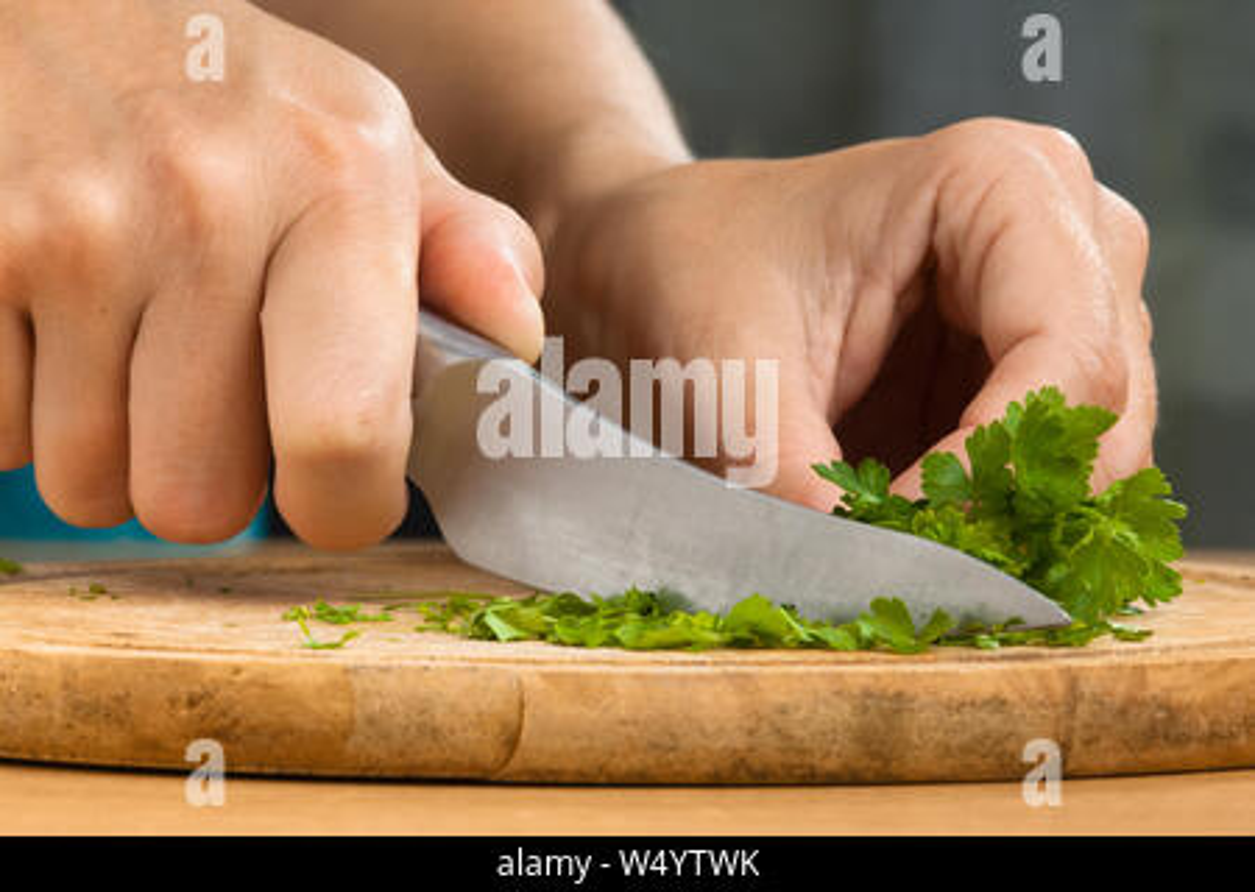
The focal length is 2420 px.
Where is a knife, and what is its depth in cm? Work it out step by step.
Position in the image: (662, 517)
Edge pixels: (416, 439), (1063, 623)
Size in the image = √((1063 − 416)² + (623 − 439)²) = 673 px
Real size ≈ 14.0 cm
Depth = focal length × real size / size in the image = 2420 × 14.0 / 673 = 50.3 cm
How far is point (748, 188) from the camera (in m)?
0.645
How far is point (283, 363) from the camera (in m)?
0.486
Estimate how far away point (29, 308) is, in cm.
51.1
